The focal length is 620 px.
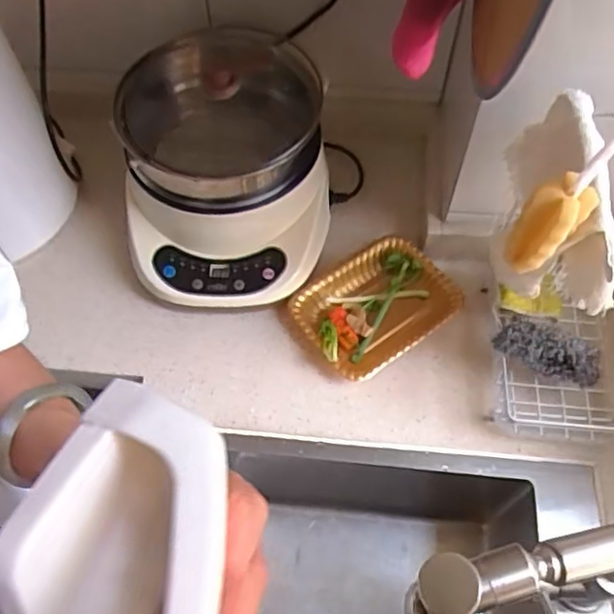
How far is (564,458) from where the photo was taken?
0.684 meters

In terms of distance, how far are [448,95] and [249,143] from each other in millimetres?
288

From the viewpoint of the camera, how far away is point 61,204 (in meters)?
0.837

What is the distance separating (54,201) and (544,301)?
2.103ft

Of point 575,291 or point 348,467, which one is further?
point 348,467

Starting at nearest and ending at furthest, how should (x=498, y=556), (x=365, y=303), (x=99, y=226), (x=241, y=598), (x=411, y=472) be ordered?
(x=241, y=598) → (x=498, y=556) → (x=411, y=472) → (x=365, y=303) → (x=99, y=226)

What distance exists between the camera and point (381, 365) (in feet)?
2.336

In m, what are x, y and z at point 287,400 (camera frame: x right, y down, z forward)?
(-0.023, 0.109, 0.724)

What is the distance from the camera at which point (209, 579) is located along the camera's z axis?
0.192 metres

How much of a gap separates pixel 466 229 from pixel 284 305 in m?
0.247

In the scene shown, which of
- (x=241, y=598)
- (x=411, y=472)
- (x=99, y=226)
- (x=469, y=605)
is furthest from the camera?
(x=99, y=226)

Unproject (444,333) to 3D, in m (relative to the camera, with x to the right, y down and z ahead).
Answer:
(0.170, 0.033, 0.765)

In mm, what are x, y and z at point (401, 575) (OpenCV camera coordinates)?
(122, 347, 798)

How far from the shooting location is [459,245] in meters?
0.786

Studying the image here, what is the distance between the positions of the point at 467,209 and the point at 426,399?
23.8cm

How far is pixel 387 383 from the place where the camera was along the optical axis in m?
0.730

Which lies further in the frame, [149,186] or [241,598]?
[149,186]

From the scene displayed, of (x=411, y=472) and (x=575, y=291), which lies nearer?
(x=575, y=291)

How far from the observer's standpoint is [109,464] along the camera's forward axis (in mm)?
220

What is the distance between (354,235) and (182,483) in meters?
0.686

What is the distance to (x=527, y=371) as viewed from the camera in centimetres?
71.2

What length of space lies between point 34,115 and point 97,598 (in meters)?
0.685

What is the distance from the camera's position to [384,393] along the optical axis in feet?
2.372
